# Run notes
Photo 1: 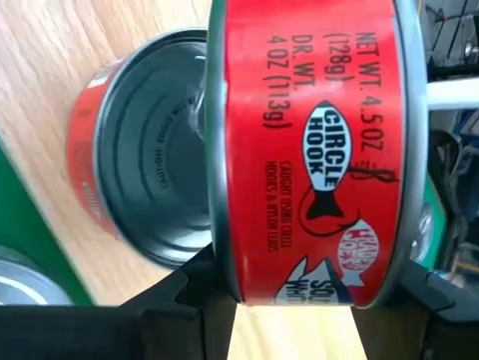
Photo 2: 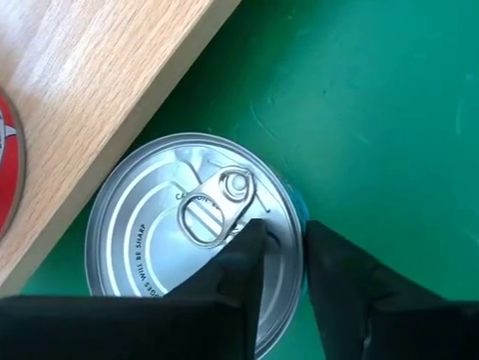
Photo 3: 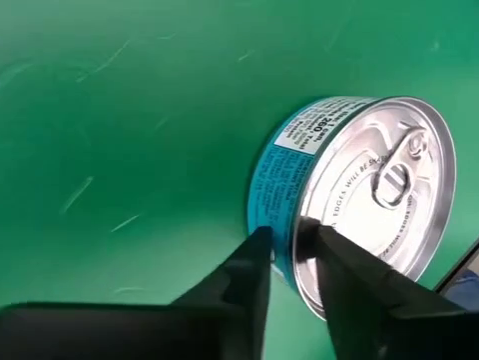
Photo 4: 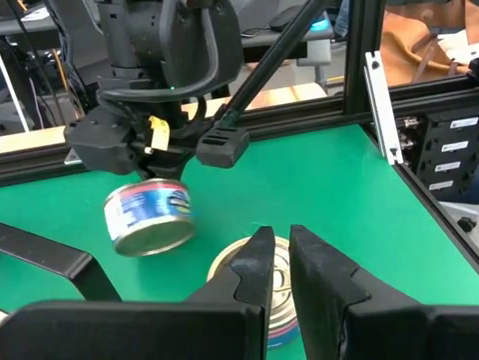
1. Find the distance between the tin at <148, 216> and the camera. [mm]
286 mm
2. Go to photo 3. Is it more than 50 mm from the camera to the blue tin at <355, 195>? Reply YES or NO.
YES
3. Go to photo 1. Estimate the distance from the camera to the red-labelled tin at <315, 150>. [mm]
58 mm
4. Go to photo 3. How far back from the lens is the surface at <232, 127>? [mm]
110 mm
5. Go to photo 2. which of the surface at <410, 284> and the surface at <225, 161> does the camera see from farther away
the surface at <225, 161>
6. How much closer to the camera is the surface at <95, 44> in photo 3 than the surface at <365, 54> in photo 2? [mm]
40 mm
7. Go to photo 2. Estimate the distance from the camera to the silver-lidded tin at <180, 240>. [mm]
112 mm
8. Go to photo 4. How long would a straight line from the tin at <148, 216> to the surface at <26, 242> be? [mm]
160 mm
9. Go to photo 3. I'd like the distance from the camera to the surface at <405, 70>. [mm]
149 mm
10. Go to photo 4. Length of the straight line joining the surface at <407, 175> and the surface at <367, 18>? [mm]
201 mm
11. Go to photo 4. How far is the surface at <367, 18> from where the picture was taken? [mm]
395 mm
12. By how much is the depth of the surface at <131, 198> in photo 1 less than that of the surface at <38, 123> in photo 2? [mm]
25 mm
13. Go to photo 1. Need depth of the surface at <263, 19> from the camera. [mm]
60 mm
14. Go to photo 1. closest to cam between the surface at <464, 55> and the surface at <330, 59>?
the surface at <330, 59>
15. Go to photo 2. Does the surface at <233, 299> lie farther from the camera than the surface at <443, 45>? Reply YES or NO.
NO
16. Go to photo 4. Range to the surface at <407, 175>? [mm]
379 mm
